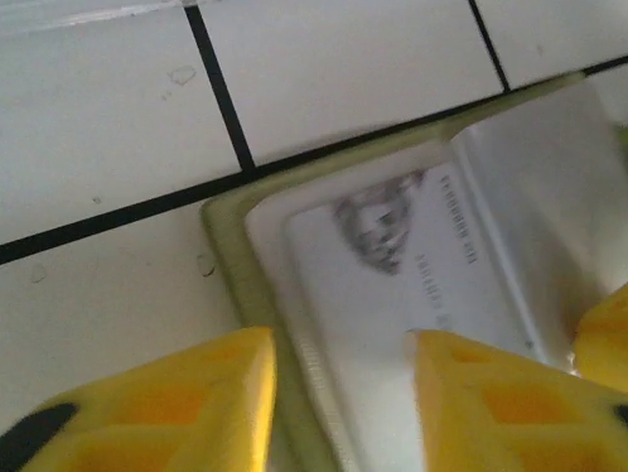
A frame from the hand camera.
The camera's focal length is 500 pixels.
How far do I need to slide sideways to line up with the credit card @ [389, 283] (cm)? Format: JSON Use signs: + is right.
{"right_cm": 1.2}
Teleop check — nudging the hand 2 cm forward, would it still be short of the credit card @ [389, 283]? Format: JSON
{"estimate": true}
